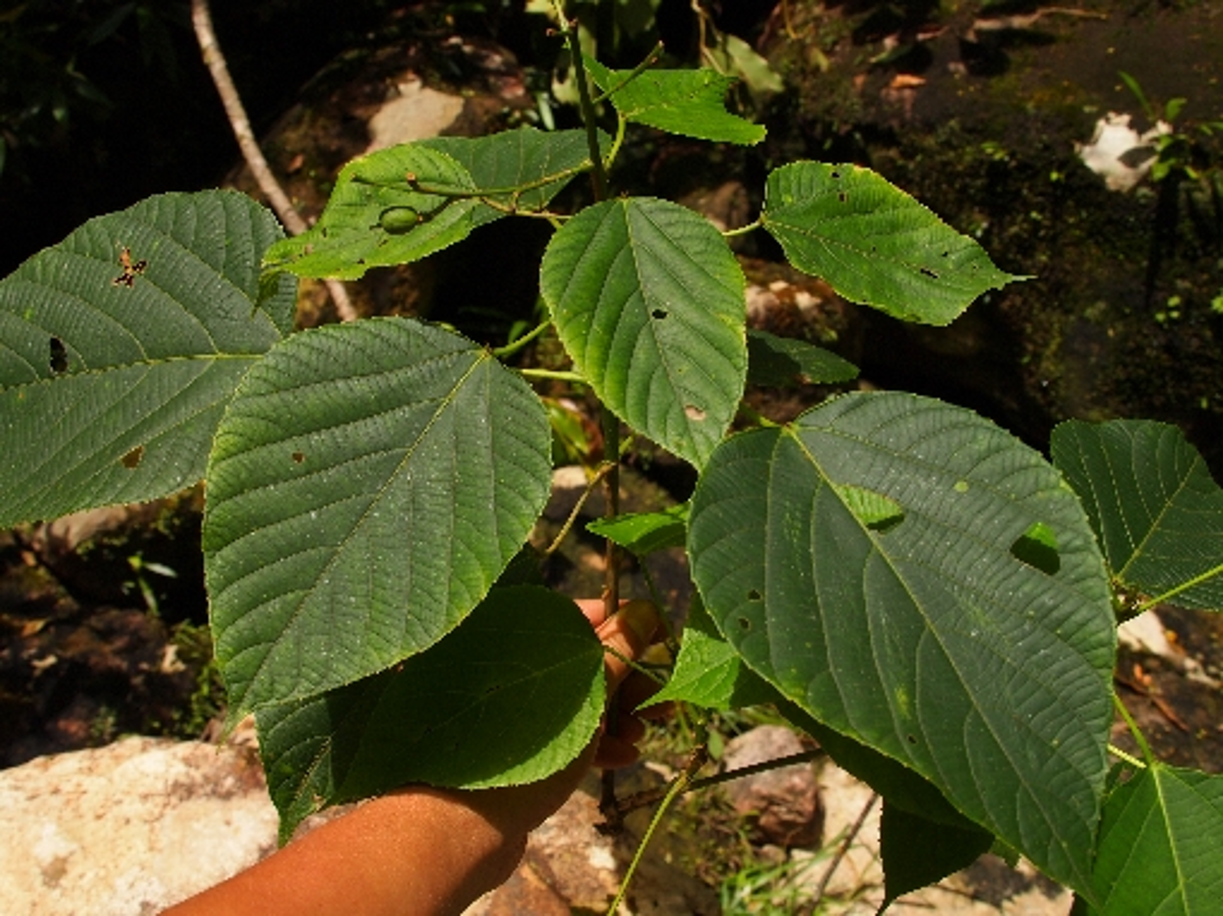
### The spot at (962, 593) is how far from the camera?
I'd say 47.9 centimetres.

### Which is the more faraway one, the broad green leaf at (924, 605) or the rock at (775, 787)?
The rock lies farther out.

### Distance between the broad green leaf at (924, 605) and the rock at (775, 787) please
Roughly 61.8 centimetres.

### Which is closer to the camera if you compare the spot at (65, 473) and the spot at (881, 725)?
It's the spot at (881, 725).

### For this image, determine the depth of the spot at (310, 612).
Roughly 48.5 centimetres.

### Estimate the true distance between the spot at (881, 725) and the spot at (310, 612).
The distance is about 19.4 centimetres.

